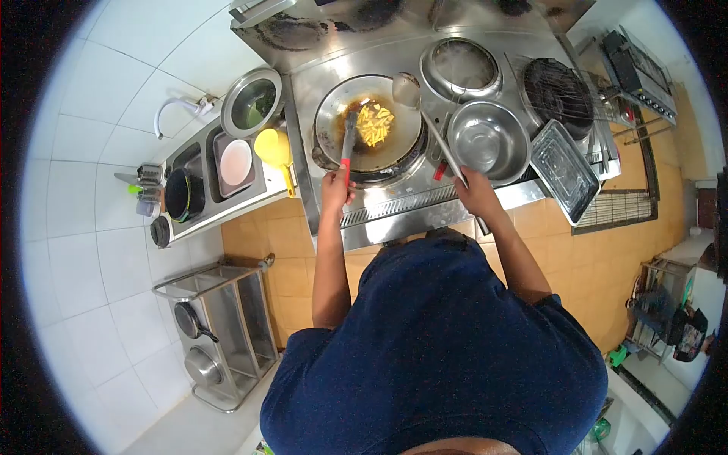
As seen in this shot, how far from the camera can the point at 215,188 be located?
92.7 cm

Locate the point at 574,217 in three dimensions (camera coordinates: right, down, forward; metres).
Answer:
(0.732, -0.035, 0.634)

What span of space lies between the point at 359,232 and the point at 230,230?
4.627ft

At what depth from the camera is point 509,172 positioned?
2.242ft

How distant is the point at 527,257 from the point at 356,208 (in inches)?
21.71

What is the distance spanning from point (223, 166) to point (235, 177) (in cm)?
11.1

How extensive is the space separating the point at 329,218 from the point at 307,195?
328 millimetres

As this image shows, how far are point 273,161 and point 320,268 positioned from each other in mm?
489

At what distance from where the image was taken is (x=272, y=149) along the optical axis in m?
0.721

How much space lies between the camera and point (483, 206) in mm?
417

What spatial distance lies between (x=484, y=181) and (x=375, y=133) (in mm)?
414

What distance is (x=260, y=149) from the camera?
709mm

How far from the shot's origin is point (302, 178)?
2.531 feet

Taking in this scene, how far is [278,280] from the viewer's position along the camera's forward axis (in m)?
1.630

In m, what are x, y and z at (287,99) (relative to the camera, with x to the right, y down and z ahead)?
(-0.334, -0.472, 0.725)

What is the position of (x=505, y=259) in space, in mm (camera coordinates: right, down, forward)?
(255, 66, 412)

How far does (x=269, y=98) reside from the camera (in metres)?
0.789

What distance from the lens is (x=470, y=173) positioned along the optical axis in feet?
1.523
